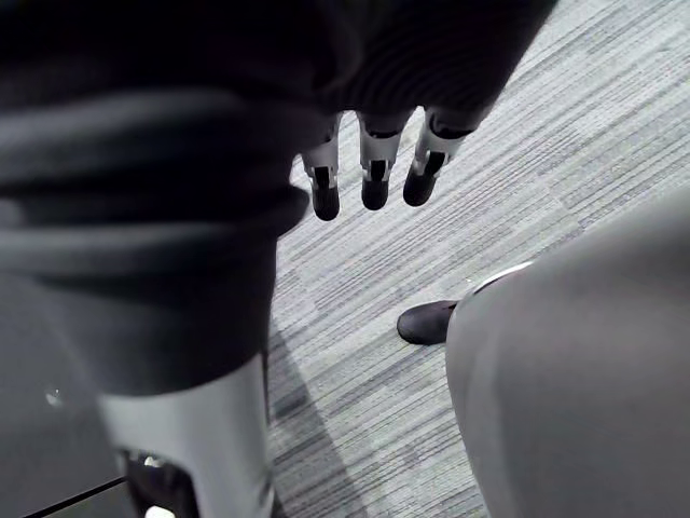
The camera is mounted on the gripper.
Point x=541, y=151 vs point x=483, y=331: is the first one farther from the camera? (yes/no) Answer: yes
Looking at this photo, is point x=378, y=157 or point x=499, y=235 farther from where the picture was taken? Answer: point x=499, y=235
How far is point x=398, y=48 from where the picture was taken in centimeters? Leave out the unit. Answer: 6.2
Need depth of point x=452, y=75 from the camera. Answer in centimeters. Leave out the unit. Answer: 7.1
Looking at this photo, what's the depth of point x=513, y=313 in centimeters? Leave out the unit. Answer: 15.3
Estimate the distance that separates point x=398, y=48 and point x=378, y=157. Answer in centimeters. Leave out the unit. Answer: 9.1
